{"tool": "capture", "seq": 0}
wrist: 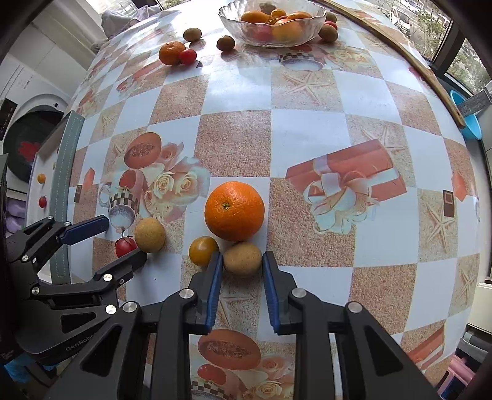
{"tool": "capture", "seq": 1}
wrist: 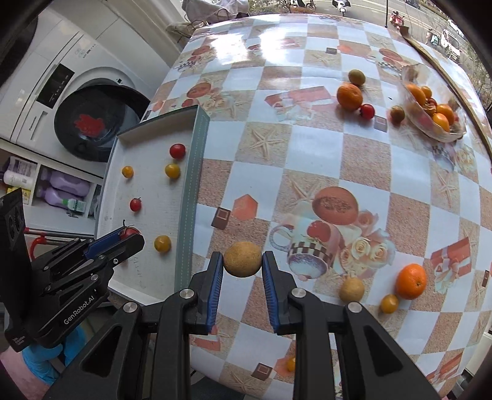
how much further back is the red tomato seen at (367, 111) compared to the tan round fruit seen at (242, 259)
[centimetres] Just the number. 5.9
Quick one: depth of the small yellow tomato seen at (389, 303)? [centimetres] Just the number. 13.3
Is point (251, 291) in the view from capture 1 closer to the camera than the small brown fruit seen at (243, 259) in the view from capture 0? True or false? false
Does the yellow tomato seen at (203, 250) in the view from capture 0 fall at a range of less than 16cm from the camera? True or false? true
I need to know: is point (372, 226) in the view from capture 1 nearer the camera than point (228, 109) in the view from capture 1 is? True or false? true
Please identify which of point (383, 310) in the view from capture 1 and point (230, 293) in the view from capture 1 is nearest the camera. point (383, 310) in the view from capture 1
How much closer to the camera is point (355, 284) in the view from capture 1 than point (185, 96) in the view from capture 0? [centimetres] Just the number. 2.3
